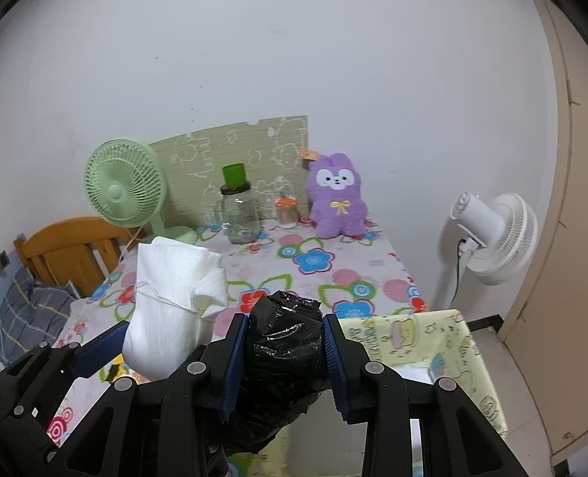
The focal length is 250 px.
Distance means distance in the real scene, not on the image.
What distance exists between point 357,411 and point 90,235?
988 millimetres

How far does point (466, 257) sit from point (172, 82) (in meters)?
0.97

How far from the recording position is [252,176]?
2.183 feet

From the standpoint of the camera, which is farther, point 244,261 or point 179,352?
point 244,261

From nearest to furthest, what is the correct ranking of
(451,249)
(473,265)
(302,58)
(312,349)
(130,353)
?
1. (312,349)
2. (130,353)
3. (302,58)
4. (473,265)
5. (451,249)

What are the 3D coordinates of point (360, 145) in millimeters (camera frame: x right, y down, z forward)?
(181, -255, 626)

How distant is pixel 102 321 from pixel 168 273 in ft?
1.43

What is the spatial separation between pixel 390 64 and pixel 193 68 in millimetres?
524

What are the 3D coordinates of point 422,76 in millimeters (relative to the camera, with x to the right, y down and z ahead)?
(366, -468, 520)

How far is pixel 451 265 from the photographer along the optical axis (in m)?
0.81

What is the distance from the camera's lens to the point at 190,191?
67.8 centimetres

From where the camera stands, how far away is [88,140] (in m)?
0.56

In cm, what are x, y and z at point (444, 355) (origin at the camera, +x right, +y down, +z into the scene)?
(16.8, 12.4, 21.2)

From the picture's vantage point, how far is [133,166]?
41.6 cm

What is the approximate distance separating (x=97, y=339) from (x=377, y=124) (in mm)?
707

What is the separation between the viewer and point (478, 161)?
0.62m

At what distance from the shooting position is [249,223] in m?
0.58

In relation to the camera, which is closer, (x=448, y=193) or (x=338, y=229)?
(x=338, y=229)

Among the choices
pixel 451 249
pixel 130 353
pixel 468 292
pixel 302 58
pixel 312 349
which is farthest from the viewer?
pixel 468 292

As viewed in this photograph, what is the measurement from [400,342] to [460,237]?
0.73 meters

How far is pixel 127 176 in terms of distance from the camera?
41.7cm

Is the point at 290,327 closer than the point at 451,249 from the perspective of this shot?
Yes

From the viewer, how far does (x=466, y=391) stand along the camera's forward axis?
0.16 m
